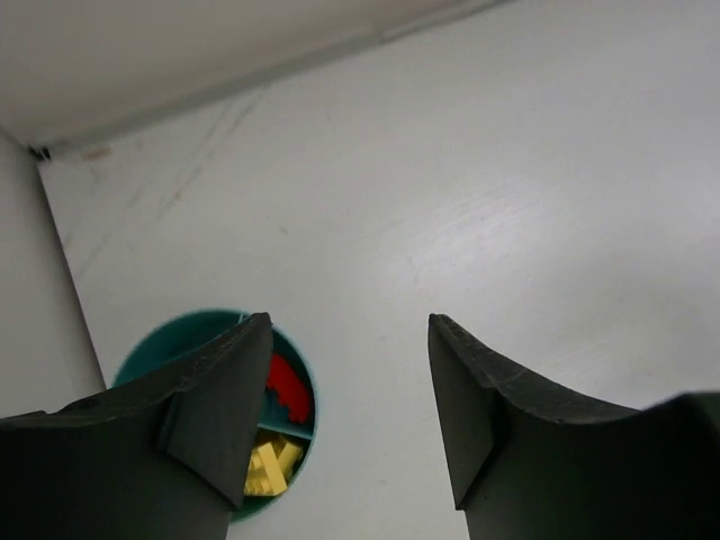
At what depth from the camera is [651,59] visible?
0.506m

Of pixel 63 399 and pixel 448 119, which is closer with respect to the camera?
pixel 63 399

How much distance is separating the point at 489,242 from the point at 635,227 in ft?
0.519

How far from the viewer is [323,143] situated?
1.512ft

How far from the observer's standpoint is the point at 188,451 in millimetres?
83

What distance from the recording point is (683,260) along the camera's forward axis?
1.484 feet

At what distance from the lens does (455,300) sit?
431 millimetres

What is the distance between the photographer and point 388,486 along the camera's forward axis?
39.0cm

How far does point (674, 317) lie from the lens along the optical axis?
0.438m

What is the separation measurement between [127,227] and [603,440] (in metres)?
0.468

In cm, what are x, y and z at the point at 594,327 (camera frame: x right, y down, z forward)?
(22.9, 5.1, 43.2)

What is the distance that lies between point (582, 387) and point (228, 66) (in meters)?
0.486

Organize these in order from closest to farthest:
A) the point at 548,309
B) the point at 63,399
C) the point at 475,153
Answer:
the point at 63,399
the point at 548,309
the point at 475,153

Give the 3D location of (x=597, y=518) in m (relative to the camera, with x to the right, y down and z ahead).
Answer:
(0.026, 0.027, 0.049)

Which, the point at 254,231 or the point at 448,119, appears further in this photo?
the point at 448,119

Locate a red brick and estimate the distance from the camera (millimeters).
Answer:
(289,388), 331 millimeters

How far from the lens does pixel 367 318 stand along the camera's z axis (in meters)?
0.422

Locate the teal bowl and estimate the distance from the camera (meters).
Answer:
(170, 333), 0.343 meters

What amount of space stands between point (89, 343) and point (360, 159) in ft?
1.041
